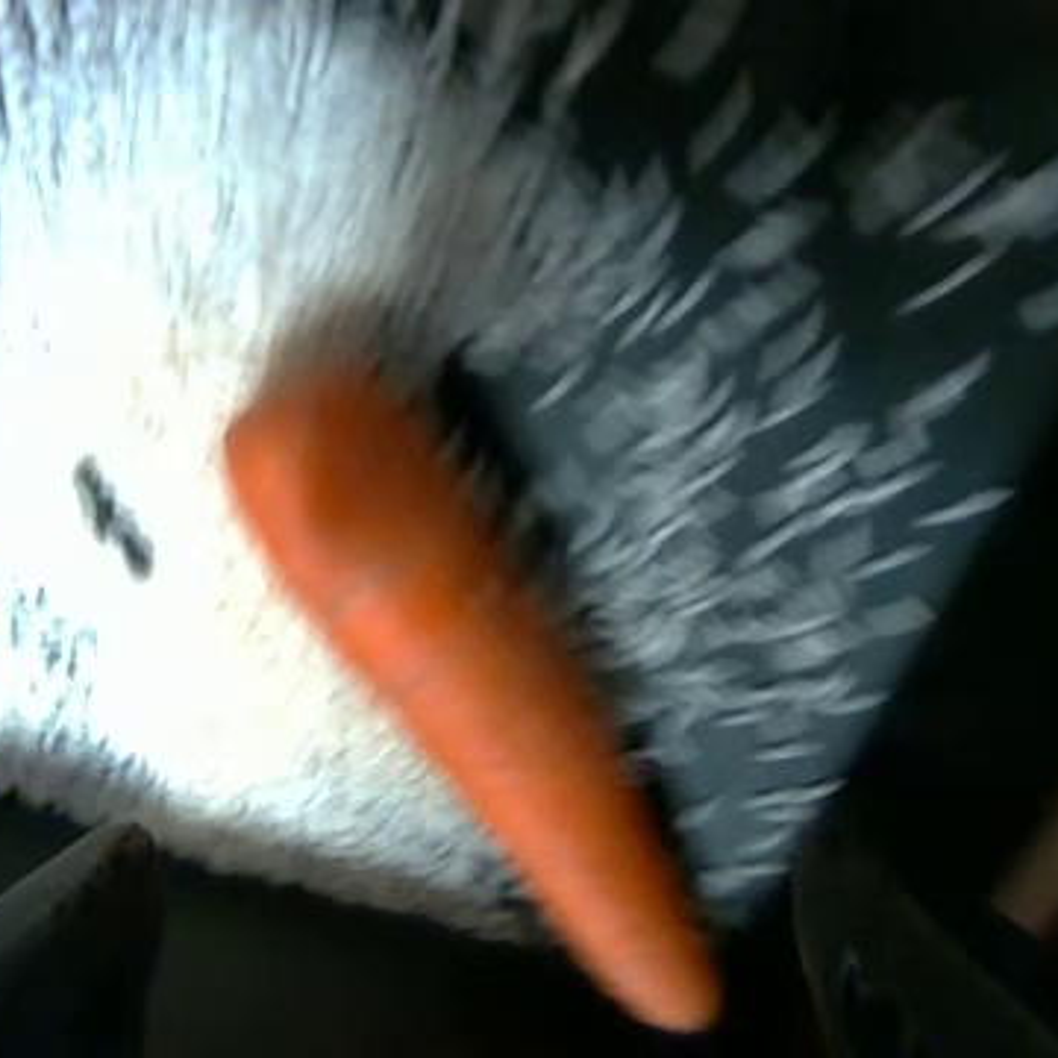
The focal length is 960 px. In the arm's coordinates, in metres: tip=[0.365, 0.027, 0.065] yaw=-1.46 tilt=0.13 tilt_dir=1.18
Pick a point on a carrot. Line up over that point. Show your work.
Carrot: pixel (360, 512)
Going straight down, the gripper lands at: (519, 606)
Error right in the picture ≈ -0.022 m
Error up in the picture ≈ 0.019 m
Picture right, in the arm's axes = (cos(yaw), sin(yaw)) = (cos(-1.46), sin(-1.46)) = (0.111, -0.994)
Picture up, in the arm's axes = (-sin(yaw), cos(yaw)) = (0.994, 0.111)
Move = error right · picture right + error up · picture up = -0.022 · (0.111, -0.994) + 0.019 · (0.994, 0.111) = (0.016, 0.024) m
Target = tip + move = (0.365, 0.027) + (0.016, 0.024) = (0.381, 0.051) m
Distance to move = √(0.016² + 0.024²) = 0.029 m
Lined up to begin with (within 0.02 m)? 0.029 ≥ 0.02, so no
